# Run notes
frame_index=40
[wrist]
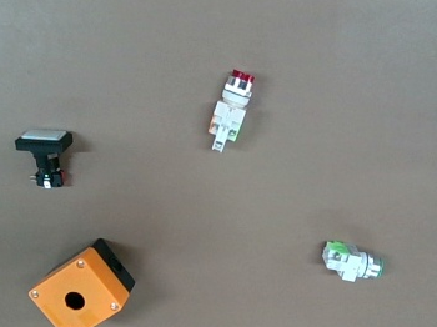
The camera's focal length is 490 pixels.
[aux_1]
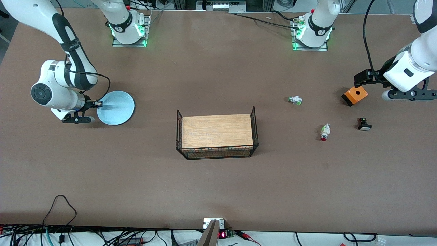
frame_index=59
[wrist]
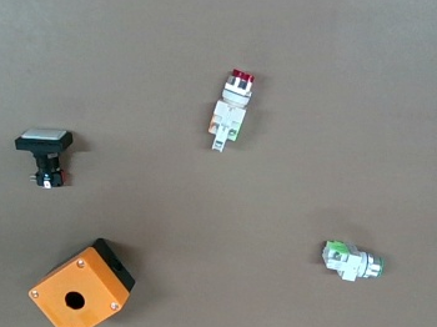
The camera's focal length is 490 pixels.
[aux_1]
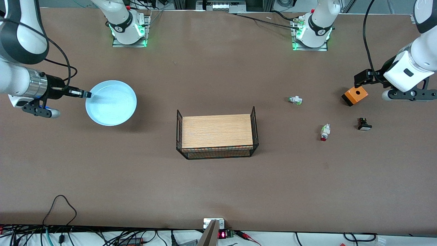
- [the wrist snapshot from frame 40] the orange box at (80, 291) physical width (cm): 9.5
